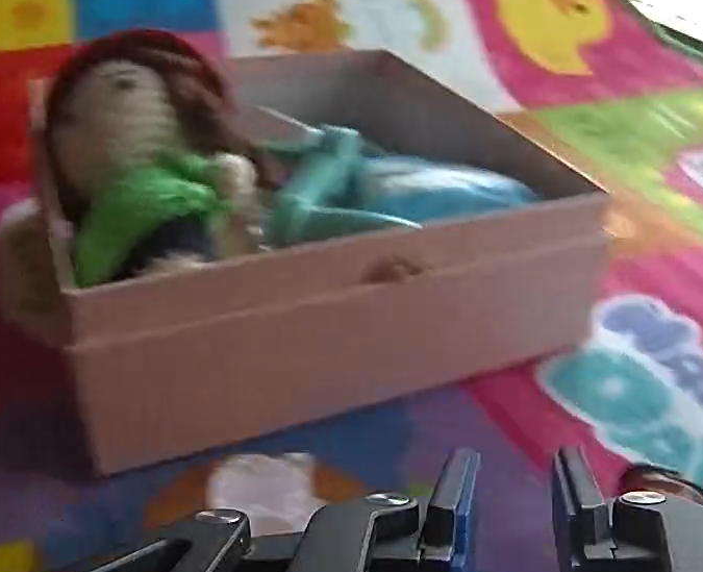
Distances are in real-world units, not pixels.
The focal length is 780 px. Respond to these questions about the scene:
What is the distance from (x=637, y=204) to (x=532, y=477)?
0.785ft

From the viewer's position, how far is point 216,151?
272 mm

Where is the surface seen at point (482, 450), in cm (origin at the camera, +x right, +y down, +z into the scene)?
(4.4, 5.6, 26.0)

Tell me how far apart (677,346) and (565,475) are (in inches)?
8.61

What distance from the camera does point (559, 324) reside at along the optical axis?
0.298 meters

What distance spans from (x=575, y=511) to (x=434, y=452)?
0.153m

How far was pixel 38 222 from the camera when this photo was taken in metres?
0.373

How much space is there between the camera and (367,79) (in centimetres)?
42.0

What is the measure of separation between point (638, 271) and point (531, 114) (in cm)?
20.9

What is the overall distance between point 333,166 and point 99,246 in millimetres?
104

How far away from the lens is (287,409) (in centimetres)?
25.8

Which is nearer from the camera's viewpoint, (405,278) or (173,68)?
(405,278)

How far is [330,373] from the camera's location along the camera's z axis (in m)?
0.258

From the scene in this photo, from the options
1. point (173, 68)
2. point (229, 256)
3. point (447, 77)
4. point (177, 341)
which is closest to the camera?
point (177, 341)

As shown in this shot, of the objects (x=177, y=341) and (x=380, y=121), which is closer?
(x=177, y=341)

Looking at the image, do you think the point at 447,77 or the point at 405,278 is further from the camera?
the point at 447,77

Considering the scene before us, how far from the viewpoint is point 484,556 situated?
0.221 metres

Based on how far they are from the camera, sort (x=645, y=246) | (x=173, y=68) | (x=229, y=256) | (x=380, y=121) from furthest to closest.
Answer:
1. (x=380, y=121)
2. (x=645, y=246)
3. (x=173, y=68)
4. (x=229, y=256)

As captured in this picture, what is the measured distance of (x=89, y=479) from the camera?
9.39 inches

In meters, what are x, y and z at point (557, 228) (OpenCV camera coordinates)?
(0.074, -0.021, 0.273)

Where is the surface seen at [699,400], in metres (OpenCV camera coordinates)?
(0.135, 0.046, 0.283)

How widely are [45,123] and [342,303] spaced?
0.482 feet

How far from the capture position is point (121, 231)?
23.8 centimetres
